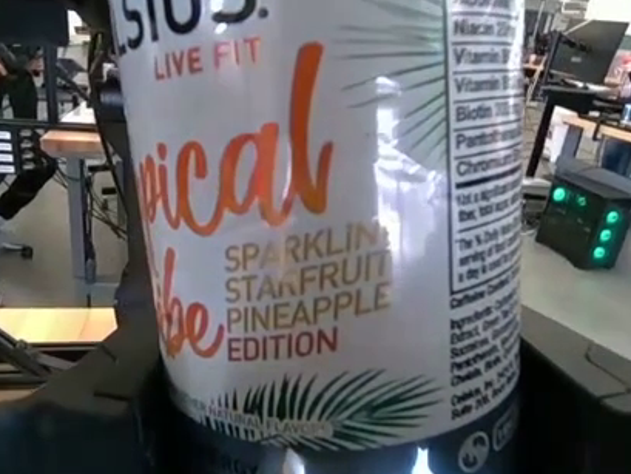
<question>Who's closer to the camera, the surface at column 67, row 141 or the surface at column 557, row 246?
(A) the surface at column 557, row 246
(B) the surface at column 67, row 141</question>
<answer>(B)</answer>
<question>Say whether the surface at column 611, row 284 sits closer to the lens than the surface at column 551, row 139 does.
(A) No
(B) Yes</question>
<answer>(B)</answer>
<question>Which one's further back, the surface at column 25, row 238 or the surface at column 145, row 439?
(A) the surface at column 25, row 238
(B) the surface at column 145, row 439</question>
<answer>(A)</answer>
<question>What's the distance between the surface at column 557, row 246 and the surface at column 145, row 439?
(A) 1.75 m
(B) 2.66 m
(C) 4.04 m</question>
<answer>(C)</answer>
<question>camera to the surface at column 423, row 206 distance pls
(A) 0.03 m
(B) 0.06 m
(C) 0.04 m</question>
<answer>(B)</answer>
